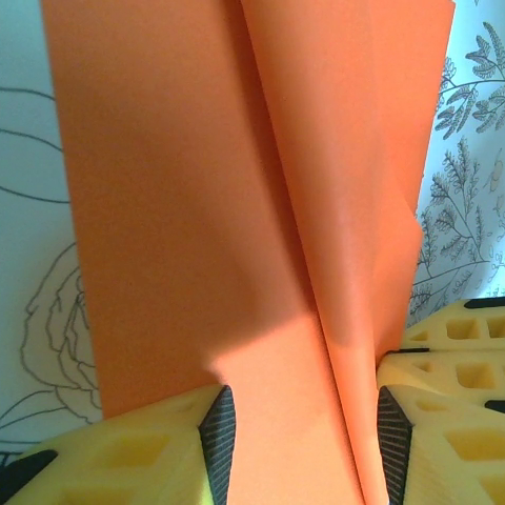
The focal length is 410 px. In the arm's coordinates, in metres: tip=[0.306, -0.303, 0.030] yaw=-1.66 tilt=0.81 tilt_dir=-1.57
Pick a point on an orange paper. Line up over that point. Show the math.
Orange paper: at (245, 173)
Spot straight below the gripper: (265, 375)
Gap right in the picture: about -0.004 m
Gap up in the picture: about 0.052 m
Picture right, in the arm's axes = (cos(yaw), sin(yaw)) = (cos(-1.66), sin(-1.66)) = (-0.089, -0.996)
Picture up, in the arm's axes = (-sin(yaw), cos(yaw)) = (0.996, -0.089)
Move = gap right * picture right + gap up * picture up = -0.004 * (-0.089, -0.996) + 0.052 * (0.996, -0.089) = (0.052, -0.001) m
Goal = tip + move = (0.306, -0.303) + (0.052, -0.001) = (0.358, -0.304) m
Length of the move = sqrt(0.052^2 + (-0.001)^2) = 0.052 m
Lined up before the move (within 0.02 m)? 0.052 >= 0.02, so no
